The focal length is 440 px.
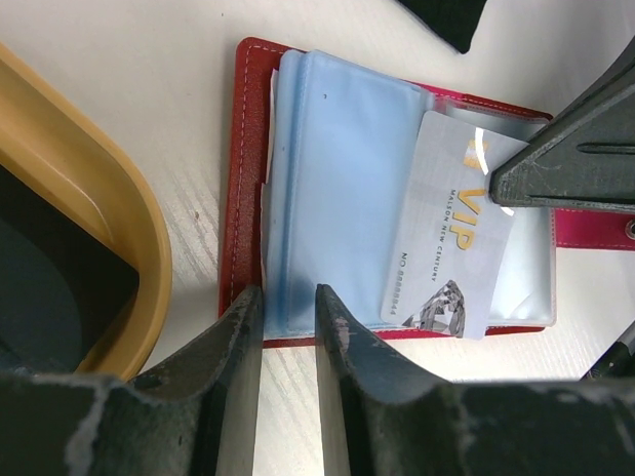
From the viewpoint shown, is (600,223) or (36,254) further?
(600,223)

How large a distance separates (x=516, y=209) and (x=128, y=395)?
7.69 inches

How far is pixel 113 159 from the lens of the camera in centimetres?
11.5

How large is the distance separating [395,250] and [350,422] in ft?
0.368

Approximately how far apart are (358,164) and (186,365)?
0.326ft

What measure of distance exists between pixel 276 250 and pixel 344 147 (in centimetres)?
4.3

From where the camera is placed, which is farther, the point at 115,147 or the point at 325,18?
the point at 325,18

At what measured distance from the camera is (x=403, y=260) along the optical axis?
17.4 cm

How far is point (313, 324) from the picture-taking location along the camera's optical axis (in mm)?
152

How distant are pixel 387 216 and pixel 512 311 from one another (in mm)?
84

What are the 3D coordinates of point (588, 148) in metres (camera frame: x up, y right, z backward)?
(0.035, 0.105, -0.176)

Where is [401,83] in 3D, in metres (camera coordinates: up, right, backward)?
(0.057, 0.031, -0.166)

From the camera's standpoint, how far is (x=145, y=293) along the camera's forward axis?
4.91 inches

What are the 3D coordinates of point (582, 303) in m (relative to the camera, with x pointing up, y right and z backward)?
(-0.034, 0.139, -0.239)

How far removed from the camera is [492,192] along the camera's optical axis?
186 millimetres

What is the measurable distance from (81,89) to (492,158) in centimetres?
15.5

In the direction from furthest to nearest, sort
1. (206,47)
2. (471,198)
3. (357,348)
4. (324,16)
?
(471,198) → (324,16) → (206,47) → (357,348)

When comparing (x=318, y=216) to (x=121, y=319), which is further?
(x=318, y=216)

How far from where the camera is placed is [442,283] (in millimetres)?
182

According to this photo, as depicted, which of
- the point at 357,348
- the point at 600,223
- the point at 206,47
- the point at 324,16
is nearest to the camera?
the point at 357,348

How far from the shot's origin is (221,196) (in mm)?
147

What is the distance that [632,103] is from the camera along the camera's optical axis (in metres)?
0.172

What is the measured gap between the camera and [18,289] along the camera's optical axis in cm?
11.8
